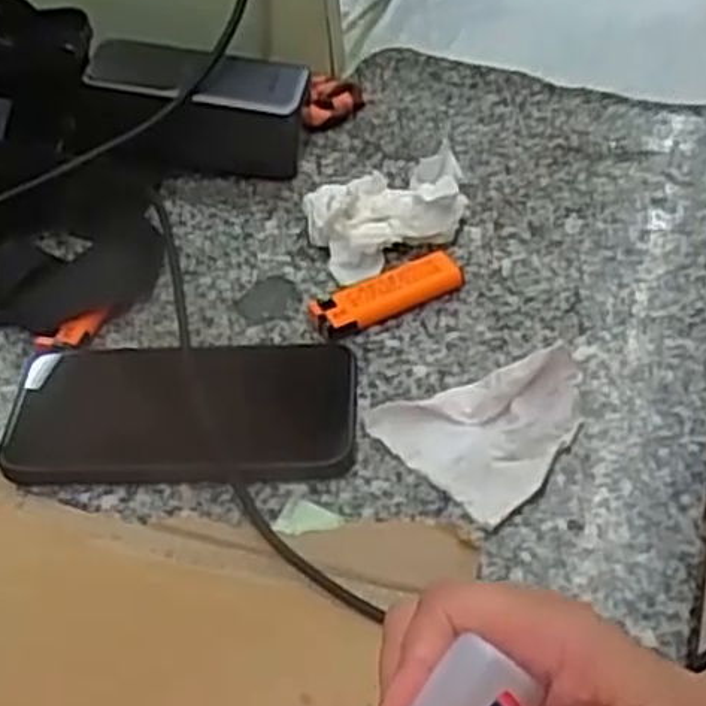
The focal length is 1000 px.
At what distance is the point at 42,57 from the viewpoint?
0.646 m

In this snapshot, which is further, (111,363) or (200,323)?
(200,323)

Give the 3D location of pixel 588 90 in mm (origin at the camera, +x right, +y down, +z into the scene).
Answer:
(152, -170, 656)

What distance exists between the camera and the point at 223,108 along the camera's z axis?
0.593 metres

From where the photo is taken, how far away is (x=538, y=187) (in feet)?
1.951

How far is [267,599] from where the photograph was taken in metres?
0.399

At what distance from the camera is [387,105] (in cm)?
67.5

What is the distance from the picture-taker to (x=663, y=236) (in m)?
0.551

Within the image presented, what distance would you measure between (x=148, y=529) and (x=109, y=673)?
0.070m

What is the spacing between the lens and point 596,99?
65.5 cm

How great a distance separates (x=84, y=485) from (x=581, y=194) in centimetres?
32.6

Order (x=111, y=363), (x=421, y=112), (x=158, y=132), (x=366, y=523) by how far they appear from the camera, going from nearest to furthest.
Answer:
1. (x=366, y=523)
2. (x=111, y=363)
3. (x=158, y=132)
4. (x=421, y=112)

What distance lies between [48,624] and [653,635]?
23.9cm

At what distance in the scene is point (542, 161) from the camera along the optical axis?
0.612 m

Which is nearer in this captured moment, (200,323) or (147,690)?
(147,690)

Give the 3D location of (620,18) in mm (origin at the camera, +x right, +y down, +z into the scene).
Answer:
(189, -236, 719)

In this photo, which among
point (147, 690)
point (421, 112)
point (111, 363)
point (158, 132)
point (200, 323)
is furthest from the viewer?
point (421, 112)

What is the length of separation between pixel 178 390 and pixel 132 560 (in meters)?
0.093

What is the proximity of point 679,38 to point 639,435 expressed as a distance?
1.236 feet

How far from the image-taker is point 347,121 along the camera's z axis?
66.2 centimetres

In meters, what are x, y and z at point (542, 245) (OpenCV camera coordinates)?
(0.104, -0.059, 0.554)

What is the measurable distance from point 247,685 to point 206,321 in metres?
0.219

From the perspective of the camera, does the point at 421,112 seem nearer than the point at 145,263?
No
